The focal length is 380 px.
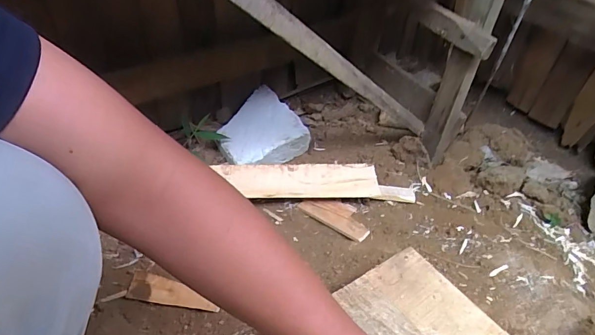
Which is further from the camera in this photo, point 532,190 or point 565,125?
point 565,125

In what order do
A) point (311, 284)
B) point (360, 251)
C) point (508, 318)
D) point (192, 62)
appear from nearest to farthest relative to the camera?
point (311, 284)
point (508, 318)
point (360, 251)
point (192, 62)

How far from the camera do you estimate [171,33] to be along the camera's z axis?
2.949ft

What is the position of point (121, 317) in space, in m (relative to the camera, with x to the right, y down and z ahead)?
(-0.281, 0.238, 0.614)

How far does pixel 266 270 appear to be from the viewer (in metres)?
0.284

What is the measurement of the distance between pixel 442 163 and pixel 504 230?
8.55 inches

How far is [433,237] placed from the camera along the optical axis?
73.5 cm

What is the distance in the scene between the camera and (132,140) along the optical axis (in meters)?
0.244

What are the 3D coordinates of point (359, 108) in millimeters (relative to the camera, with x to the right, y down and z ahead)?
(180, -172, 1116)

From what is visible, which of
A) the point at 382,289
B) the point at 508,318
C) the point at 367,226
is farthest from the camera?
the point at 367,226

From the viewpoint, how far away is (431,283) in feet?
1.721

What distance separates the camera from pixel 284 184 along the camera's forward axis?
2.554 ft

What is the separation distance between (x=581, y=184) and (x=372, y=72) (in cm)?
57.9

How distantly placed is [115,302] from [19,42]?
53.1 centimetres

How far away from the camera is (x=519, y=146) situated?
0.964 metres

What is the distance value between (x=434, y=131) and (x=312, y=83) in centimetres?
38.0

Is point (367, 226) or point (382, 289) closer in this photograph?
point (382, 289)

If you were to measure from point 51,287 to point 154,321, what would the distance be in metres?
0.490

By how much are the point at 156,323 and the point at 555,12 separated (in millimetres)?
1013

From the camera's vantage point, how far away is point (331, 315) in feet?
0.992

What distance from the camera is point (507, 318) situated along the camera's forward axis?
568 millimetres

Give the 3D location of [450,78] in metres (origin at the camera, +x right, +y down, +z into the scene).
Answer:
(0.332, -0.194, 0.834)
